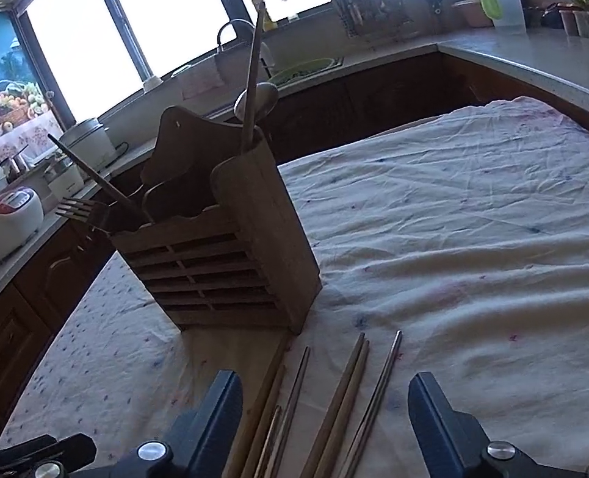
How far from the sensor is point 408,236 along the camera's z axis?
0.33m

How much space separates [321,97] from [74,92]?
5.987 feet

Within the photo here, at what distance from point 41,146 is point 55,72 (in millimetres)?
561

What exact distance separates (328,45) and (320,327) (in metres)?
1.69

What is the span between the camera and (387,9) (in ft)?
4.45

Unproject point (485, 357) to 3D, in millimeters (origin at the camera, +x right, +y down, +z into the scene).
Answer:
(113, 68, 194)

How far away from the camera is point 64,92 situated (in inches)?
81.51

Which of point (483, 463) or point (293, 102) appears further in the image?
point (293, 102)

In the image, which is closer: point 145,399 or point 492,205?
point 145,399

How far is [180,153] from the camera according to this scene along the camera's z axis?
301mm

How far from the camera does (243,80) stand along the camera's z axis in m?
1.77

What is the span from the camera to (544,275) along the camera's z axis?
0.724ft

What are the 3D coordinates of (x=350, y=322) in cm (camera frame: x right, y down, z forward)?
(4.1, 6.1, 26.8)

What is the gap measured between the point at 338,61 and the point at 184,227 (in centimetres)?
136.3

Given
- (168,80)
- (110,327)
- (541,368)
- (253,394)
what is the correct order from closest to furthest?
1. (541,368)
2. (253,394)
3. (110,327)
4. (168,80)

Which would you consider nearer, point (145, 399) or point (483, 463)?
point (483, 463)

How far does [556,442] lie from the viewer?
0.13m

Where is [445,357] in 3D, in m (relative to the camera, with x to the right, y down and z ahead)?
(0.092, 0.071, 0.208)

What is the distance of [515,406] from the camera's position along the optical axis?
160 millimetres

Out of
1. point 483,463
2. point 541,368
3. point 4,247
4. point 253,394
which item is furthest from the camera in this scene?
point 4,247

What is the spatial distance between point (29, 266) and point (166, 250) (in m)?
1.10

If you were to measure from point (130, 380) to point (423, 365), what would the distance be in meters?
0.26

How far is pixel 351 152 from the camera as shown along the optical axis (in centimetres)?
55.0
